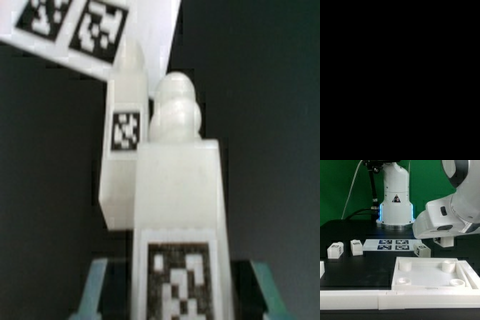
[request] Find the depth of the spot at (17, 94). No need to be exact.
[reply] Looks like 20 cm.
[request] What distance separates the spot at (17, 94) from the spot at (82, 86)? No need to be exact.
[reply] roughly 5 cm
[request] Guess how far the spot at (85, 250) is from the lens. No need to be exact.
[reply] The spot at (85, 250) sits about 16 cm away.
